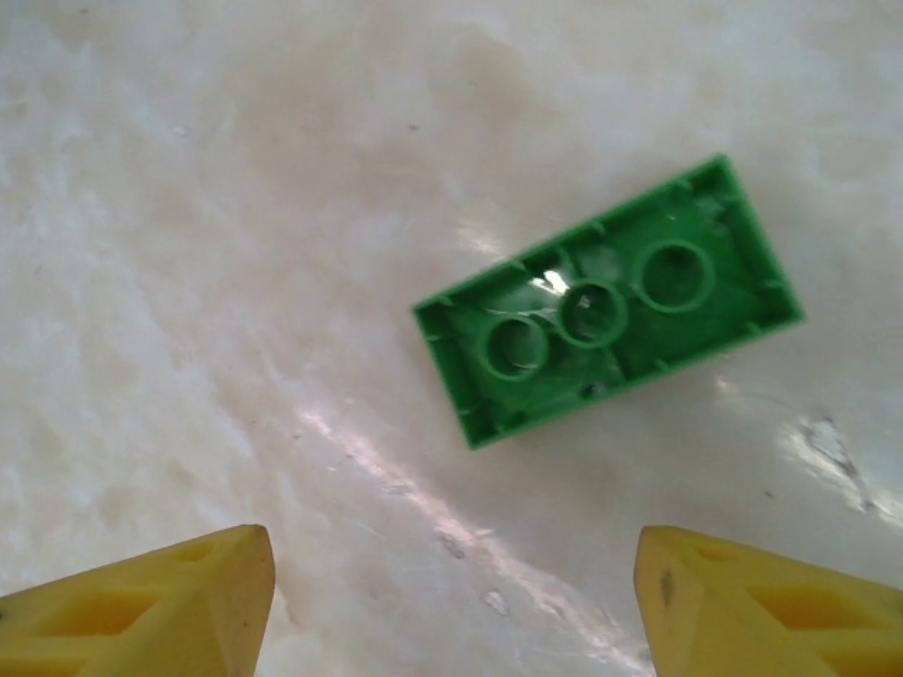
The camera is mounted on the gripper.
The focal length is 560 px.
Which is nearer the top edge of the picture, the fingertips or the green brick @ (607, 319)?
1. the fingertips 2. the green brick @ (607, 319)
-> 2. the green brick @ (607, 319)
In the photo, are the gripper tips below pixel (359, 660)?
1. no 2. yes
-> 1. no
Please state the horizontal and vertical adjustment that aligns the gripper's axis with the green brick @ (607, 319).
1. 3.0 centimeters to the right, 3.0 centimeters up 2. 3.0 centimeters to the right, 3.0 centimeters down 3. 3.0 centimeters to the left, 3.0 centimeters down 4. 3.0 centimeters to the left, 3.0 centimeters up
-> 1. 3.0 centimeters to the right, 3.0 centimeters up
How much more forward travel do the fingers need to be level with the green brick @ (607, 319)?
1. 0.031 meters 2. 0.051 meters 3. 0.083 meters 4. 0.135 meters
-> 1. 0.031 meters
